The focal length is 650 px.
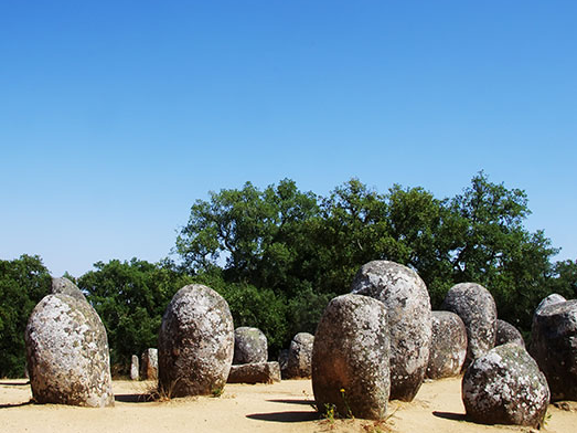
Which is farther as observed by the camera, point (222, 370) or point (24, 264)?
point (24, 264)

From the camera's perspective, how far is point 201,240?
4385 centimetres

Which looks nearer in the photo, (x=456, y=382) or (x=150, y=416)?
(x=150, y=416)

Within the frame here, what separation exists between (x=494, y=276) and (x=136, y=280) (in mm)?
18714

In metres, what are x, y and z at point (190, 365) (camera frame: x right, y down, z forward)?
(-1.94, 2.92, 12.72)

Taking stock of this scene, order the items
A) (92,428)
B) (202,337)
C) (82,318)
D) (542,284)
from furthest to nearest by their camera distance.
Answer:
1. (542,284)
2. (202,337)
3. (82,318)
4. (92,428)

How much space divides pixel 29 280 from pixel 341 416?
32401mm

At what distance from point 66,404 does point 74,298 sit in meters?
1.76

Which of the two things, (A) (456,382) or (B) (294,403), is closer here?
(B) (294,403)

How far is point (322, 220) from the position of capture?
33.5 meters

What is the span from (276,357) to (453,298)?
1285 centimetres

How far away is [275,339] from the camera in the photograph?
3041cm

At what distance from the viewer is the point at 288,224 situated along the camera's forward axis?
45.8 m

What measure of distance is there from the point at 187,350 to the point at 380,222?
1969 cm

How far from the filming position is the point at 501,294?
2949 cm

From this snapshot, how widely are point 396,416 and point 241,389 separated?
6.92 metres

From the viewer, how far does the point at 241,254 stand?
146 ft

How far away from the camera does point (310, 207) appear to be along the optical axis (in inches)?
1897

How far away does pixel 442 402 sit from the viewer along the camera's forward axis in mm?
13751

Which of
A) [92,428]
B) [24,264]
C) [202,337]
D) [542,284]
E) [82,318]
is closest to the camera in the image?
[92,428]

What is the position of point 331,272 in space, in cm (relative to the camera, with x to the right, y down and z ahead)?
(206, 268, 3125)

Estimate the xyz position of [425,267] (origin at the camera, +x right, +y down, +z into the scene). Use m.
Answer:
(6.63, 2.49, 31.76)

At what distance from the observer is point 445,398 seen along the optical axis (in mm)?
14510
